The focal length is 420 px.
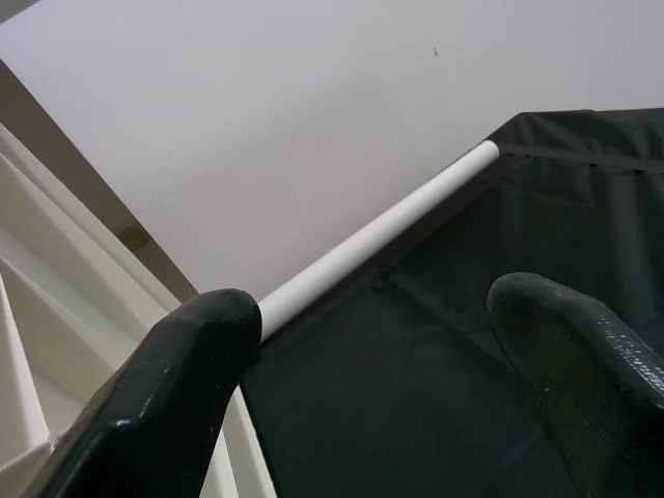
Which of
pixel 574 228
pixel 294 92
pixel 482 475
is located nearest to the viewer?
pixel 482 475

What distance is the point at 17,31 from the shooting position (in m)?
0.427

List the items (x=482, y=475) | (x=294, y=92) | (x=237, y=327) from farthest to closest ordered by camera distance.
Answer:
(x=294, y=92), (x=482, y=475), (x=237, y=327)

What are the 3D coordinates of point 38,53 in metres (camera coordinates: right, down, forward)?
(-0.312, -0.204, 0.440)

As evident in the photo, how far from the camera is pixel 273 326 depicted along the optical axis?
0.467 m

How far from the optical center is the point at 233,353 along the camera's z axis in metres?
0.085

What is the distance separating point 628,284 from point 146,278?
41.5cm

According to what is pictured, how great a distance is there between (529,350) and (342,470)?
0.947 feet

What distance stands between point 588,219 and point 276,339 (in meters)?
0.349

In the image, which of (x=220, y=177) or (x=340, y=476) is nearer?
(x=340, y=476)

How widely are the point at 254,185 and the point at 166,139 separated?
12.8cm

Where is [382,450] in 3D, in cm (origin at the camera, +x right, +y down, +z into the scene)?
(3.5, 15.7, 32.7)

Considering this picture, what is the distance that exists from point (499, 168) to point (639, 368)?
53.5 centimetres

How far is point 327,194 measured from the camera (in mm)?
651

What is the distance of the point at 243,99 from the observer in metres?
0.554

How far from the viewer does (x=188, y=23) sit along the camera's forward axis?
499 millimetres

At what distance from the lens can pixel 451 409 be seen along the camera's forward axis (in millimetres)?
329

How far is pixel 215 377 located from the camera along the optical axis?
7.6 cm

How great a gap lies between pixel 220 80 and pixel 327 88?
0.505 feet

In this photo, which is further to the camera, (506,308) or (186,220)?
(186,220)

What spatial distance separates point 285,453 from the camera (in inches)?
14.14

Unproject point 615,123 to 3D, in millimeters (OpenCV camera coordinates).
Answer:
(337, -151, 510)
